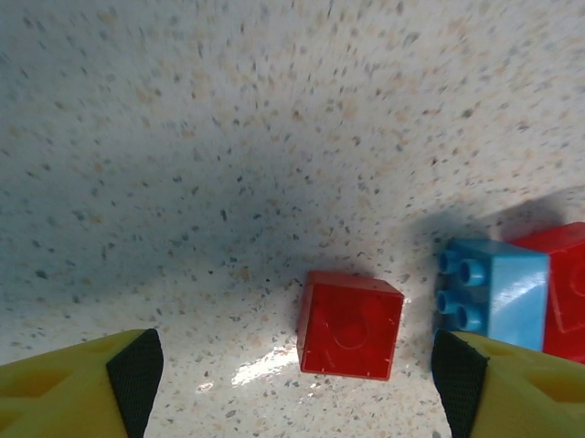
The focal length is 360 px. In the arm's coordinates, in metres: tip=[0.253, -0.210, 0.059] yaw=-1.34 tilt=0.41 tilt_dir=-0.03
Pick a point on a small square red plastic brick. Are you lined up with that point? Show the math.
Small square red plastic brick: pixel (349, 324)
Going straight down, the gripper lands at: (284, 294)
Error right in the picture ≈ 0.021 m
Error up in the picture ≈ -0.004 m
Picture right, in the arm's axes = (cos(yaw), sin(yaw)) = (cos(-1.34), sin(-1.34)) = (0.229, -0.973)
Picture up, in the arm's axes = (-sin(yaw), cos(yaw)) = (0.973, 0.229)
Move = error right × picture right + error up × picture up = 0.021 × (0.229, -0.973) + (-0.004) × (0.973, 0.229) = (0.001, -0.021) m
Target = tip + move = (0.253, -0.210) + (0.001, -0.021) = (0.254, -0.231) m
Length of the move = √(0.001² + (-0.021)²) = 0.021 m
Lined up (within 0.02 m)? 0.021 ≥ 0.02, so no
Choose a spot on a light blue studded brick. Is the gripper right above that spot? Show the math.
Light blue studded brick: pixel (494, 297)
Going straight down, the gripper lands at: (284, 294)
Error right in the picture ≈ 0.066 m
Error up in the picture ≈ 0.006 m
Picture right, in the arm's axes = (cos(yaw), sin(yaw)) = (cos(-1.34), sin(-1.34)) = (0.229, -0.973)
Picture up, in the arm's axes = (-sin(yaw), cos(yaw)) = (0.973, 0.229)
Move = error right × picture right + error up × picture up = 0.066 × (0.229, -0.973) + 0.006 × (0.973, 0.229) = (0.021, -0.063) m
Target = tip + move = (0.253, -0.210) + (0.021, -0.063) = (0.274, -0.273) m
Length of the move = √(0.021² + (-0.063)²) = 0.066 m
Lined up (within 0.02 m)? 0.066 ≥ 0.02, so no
